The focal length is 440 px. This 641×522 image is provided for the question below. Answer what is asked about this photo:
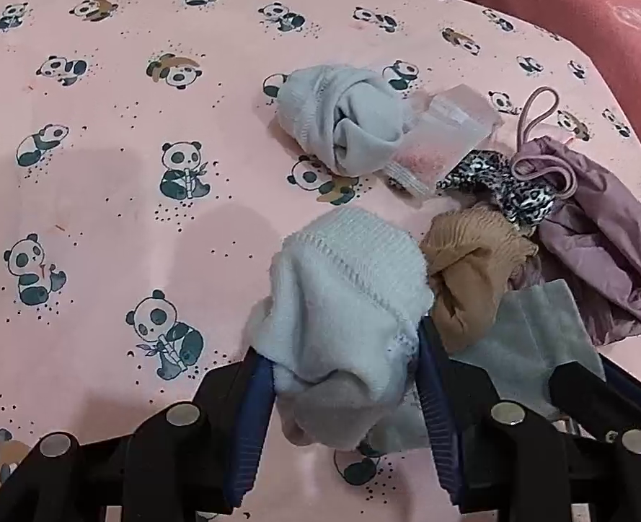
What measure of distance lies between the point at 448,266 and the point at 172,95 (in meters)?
0.174

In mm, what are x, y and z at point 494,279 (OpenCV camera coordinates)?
(71, 8, 171)

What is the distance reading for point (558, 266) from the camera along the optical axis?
211 millimetres

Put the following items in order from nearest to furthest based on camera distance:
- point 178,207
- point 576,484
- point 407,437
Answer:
point 576,484 → point 407,437 → point 178,207

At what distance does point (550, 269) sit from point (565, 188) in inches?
1.75

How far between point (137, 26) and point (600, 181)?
302 millimetres

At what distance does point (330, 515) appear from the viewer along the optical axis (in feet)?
0.516

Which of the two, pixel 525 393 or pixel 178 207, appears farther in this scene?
pixel 178 207

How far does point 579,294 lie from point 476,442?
161mm

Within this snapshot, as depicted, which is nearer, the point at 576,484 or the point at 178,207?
the point at 576,484

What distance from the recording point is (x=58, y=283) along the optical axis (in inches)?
6.74

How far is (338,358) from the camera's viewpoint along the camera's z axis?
98mm

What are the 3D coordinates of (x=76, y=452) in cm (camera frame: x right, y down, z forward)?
(-4.7, 3.8, 7.1)

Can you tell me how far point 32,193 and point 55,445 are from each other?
16.1 centimetres

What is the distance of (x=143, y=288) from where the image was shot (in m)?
0.180

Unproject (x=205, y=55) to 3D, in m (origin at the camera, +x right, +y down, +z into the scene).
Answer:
(-0.073, -0.125, 0.248)

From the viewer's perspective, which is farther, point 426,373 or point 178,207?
point 178,207

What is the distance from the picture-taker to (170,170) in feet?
0.679

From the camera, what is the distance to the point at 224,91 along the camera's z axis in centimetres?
23.7

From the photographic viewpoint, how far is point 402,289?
108mm

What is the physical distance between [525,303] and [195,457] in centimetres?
15.4

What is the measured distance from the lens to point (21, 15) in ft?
0.782

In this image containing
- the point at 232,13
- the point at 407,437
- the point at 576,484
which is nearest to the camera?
the point at 576,484
